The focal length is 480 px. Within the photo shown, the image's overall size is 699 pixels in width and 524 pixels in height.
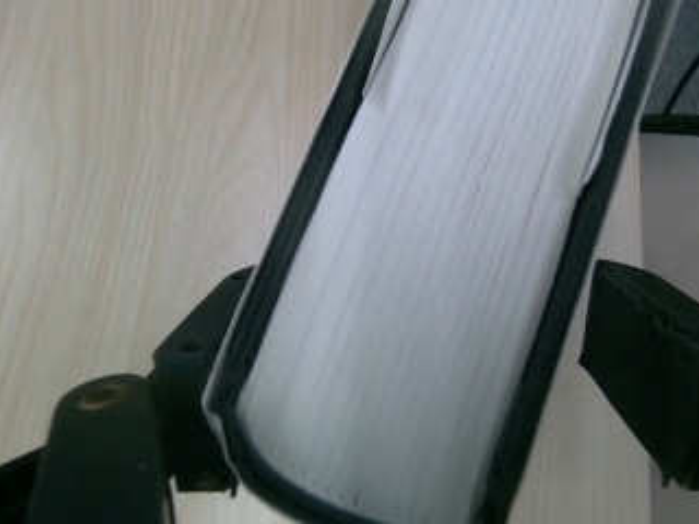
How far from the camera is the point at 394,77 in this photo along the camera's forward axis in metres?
0.096

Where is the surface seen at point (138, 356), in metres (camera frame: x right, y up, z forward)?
(-0.117, -0.053, 0.275)

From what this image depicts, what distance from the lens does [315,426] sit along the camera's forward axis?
0.076 m

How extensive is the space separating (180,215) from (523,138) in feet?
0.793

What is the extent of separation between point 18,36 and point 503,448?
0.391 m

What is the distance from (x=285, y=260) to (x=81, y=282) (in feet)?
0.831

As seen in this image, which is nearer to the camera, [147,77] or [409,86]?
[409,86]

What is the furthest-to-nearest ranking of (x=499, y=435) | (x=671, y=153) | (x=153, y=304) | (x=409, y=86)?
(x=671, y=153) → (x=153, y=304) → (x=409, y=86) → (x=499, y=435)

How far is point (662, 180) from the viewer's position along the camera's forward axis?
366 mm

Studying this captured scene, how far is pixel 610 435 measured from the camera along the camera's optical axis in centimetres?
24.8

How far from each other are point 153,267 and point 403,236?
0.232 metres

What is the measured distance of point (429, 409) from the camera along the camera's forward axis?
74 mm

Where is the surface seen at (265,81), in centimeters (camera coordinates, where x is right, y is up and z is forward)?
(-5.3, 11.6, 31.0)

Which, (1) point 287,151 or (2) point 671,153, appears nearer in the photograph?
(1) point 287,151

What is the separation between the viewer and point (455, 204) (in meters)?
0.092

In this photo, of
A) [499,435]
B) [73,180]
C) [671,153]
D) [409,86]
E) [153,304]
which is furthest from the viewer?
[671,153]

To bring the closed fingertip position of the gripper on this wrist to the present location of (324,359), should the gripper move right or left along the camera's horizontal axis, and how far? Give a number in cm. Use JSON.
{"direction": "left", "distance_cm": 2.4}

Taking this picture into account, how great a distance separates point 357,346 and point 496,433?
26mm

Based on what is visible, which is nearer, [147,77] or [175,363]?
[175,363]

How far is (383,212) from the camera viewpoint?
9.3 cm

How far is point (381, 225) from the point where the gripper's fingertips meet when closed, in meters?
0.029

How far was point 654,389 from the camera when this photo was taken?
2.96 inches

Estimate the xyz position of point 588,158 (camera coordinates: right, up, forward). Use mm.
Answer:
(48, 21, 91)

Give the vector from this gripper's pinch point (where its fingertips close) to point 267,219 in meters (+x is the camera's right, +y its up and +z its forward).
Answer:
(-0.068, 0.033, 0.177)

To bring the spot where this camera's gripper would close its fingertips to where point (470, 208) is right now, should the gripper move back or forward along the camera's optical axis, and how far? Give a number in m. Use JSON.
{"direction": "back", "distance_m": 0.021}

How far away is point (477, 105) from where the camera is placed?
0.094 m

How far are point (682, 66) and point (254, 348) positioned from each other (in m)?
1.167
